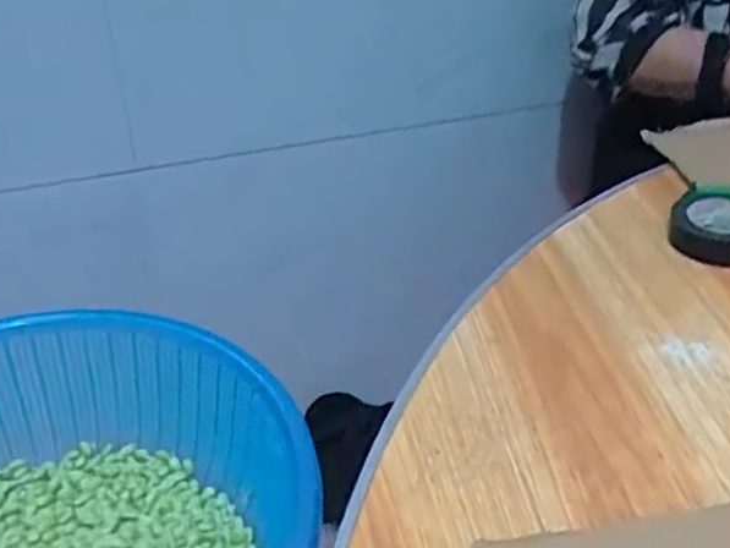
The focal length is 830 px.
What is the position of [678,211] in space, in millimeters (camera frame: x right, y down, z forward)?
(211, -42, 560)

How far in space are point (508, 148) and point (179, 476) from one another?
2.267ft

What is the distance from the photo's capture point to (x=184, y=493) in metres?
0.693

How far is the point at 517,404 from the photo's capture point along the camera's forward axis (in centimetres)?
43.3

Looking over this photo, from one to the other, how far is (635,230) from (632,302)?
7.8 centimetres

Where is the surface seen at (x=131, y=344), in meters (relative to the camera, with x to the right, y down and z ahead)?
(-0.191, 0.058, 0.675)

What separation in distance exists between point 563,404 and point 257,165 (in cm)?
63.9

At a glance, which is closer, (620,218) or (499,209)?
(620,218)

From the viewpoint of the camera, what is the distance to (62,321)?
0.681 m

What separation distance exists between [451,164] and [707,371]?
74.3 cm

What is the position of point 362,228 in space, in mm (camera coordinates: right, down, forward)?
(-4, -66, 1185)

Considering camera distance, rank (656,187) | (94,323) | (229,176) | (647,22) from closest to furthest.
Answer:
(656,187)
(94,323)
(647,22)
(229,176)

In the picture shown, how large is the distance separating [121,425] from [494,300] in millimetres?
383

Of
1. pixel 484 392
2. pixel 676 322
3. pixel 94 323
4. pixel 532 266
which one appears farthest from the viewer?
pixel 94 323

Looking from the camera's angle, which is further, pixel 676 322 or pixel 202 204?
pixel 202 204

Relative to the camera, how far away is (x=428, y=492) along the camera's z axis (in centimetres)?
38.9

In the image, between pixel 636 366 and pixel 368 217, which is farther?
pixel 368 217

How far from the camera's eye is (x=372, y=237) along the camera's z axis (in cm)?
120.9

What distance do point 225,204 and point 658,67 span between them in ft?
1.704

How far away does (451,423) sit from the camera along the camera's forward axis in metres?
0.425

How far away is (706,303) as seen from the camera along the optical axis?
1.636 ft

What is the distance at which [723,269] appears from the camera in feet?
1.741

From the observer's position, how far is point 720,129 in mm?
695
